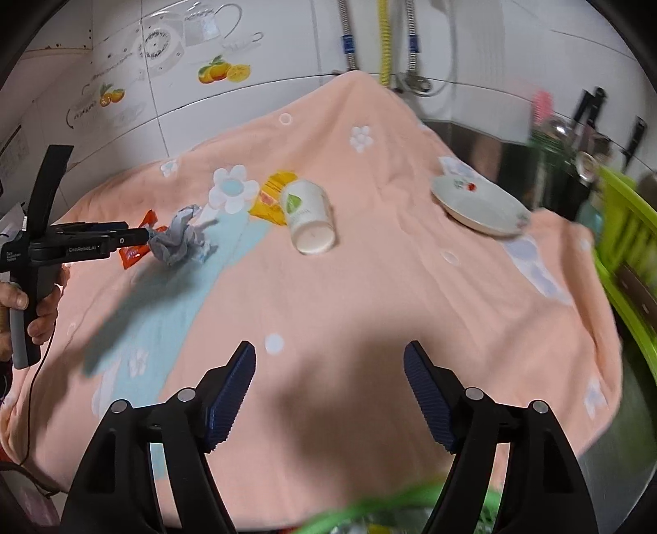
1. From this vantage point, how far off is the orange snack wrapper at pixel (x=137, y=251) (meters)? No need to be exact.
0.36 m.
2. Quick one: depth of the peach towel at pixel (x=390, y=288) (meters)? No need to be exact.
0.26 m.
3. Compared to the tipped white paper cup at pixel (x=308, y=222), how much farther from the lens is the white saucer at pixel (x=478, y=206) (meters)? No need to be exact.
0.08 m.
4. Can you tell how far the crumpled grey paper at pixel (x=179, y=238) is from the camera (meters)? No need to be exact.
0.34 m.
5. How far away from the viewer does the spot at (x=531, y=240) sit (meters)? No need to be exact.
0.30 m.
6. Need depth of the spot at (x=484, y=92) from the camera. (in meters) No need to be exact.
0.34 m.
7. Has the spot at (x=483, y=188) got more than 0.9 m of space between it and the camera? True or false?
False.
